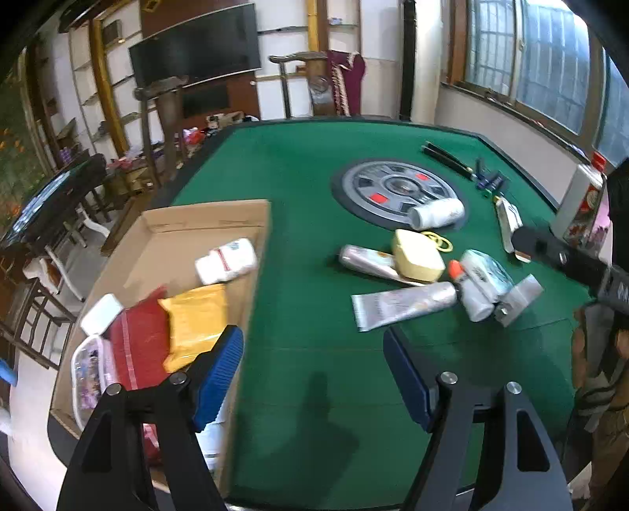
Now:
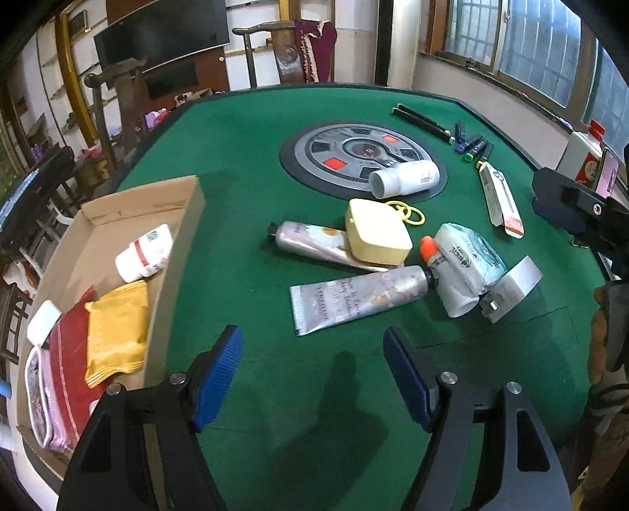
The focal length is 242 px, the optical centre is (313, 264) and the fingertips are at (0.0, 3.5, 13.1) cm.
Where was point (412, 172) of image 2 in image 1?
[443, 209]
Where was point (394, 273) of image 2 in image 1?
[431, 287]
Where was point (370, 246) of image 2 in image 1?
[414, 266]
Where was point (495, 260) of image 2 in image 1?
[506, 278]
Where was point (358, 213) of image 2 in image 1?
[404, 242]
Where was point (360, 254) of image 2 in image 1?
[406, 272]
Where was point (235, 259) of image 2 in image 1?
[303, 272]
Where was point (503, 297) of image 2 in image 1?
[512, 306]
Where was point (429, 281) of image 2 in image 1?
[457, 293]
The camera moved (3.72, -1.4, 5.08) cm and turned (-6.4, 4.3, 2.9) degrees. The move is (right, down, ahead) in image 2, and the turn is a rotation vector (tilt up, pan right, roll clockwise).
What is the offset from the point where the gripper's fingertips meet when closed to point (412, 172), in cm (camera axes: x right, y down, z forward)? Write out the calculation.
Same point in image 1: (443, 209)
Lens distortion: too large to triangulate
Depth by eye ~ 21.9 cm
Right of the camera ~ 10.0 cm
Down from the camera ~ -9.4 cm
Offset = (right, down, depth) - fingertips = (10.0, -9.4, 21.9) - (0.0, 3.5, 13.1) = (10.0, -12.9, 8.8) cm
Between the fingers? no
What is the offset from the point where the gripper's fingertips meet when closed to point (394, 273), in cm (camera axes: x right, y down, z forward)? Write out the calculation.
Same point in image 1: (431, 287)
Lens distortion: too large to triangulate
Depth by eye ~ 16.4 cm
Right of the camera ~ 5.7 cm
Down from the camera ~ 0.6 cm
Offset = (right, down, depth) - fingertips = (5.7, 0.6, 16.4) - (0.0, 3.5, 13.1) = (5.7, -2.9, 3.3) cm
Between the fingers? no
